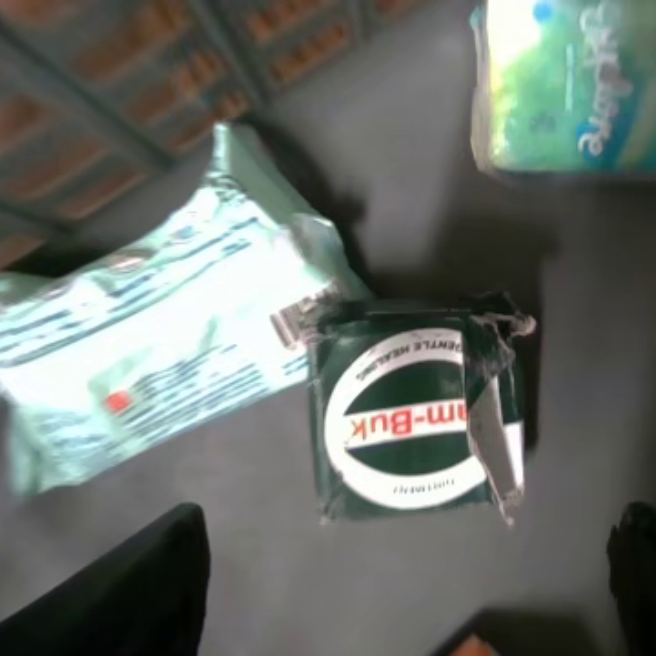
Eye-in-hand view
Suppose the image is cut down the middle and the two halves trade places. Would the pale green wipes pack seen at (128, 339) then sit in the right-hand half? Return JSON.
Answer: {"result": "yes"}
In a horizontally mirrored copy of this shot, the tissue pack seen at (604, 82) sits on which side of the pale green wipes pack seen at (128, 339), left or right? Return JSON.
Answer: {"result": "left"}
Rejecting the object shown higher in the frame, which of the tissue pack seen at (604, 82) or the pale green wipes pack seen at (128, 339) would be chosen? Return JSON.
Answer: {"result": "the pale green wipes pack"}
